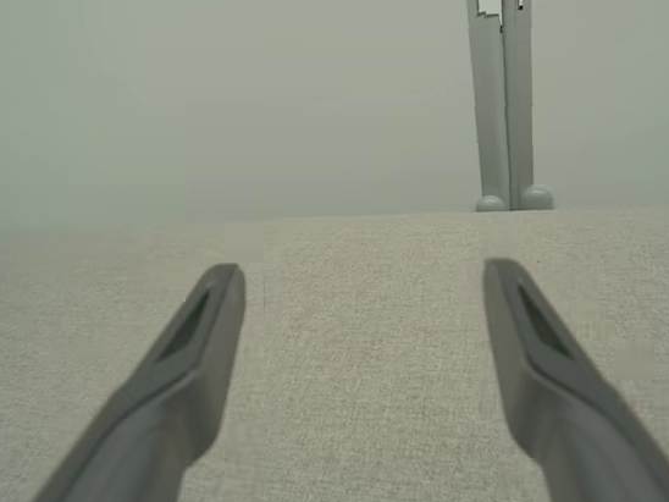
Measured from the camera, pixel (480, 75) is 70 centimeters away.
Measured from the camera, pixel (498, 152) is 75 centimeters away.
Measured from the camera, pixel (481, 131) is 74 centimeters away.
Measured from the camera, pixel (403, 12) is 69 centimeters away.
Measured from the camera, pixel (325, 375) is 32 centimeters away.
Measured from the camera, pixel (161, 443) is 7 centimeters away.
